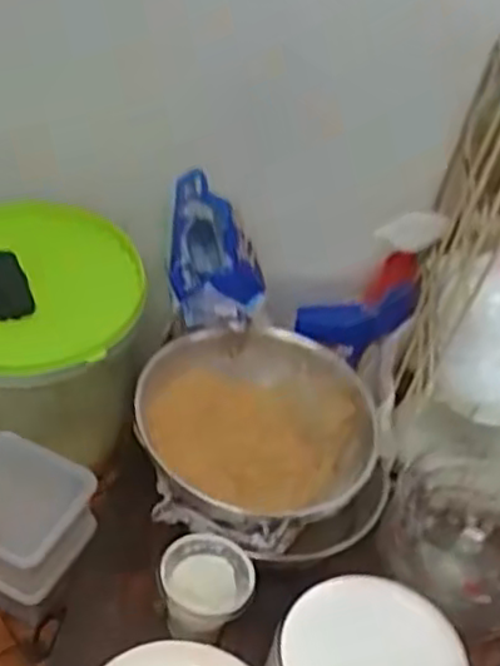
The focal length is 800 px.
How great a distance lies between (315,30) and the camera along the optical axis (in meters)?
0.657

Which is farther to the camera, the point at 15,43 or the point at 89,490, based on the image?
the point at 89,490

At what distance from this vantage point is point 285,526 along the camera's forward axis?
78.5 cm

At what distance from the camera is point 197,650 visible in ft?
2.319

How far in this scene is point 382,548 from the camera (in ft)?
2.761

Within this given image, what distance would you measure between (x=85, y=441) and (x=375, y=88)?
21.50 inches

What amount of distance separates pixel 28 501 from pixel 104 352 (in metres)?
0.186

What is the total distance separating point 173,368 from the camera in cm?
89.5

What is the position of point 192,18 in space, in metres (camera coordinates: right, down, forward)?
(-0.042, -0.197, 0.578)

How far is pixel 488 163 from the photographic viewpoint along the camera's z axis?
859mm

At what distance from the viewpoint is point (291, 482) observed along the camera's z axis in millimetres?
896

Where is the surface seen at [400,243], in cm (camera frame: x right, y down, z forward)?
(16.7, -9.3, 101.1)

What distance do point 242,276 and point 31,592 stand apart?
0.417 metres

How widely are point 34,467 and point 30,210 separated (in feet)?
1.121

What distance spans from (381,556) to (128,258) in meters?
0.436

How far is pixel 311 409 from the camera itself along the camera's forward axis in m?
0.905

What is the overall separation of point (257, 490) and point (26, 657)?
0.335 m

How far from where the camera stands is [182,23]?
581 millimetres

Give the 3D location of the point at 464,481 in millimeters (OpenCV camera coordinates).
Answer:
(224, 163, 879)
